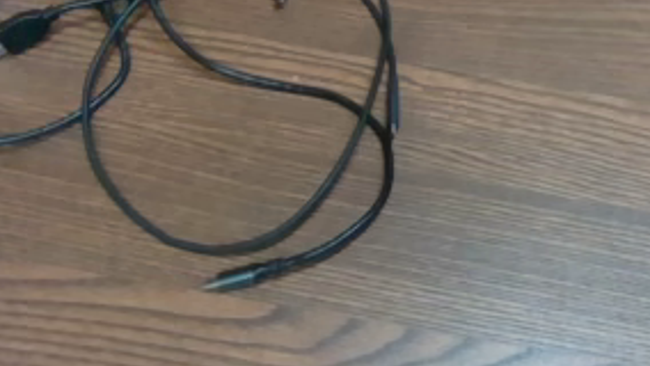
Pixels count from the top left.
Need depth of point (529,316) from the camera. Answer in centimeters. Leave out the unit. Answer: 38.2
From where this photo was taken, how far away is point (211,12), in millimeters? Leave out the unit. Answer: 486
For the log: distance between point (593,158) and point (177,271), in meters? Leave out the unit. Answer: 0.241
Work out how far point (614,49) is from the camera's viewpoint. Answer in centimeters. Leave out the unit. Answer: 45.3
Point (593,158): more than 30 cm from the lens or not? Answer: Yep.
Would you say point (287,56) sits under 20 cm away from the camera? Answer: Nope.
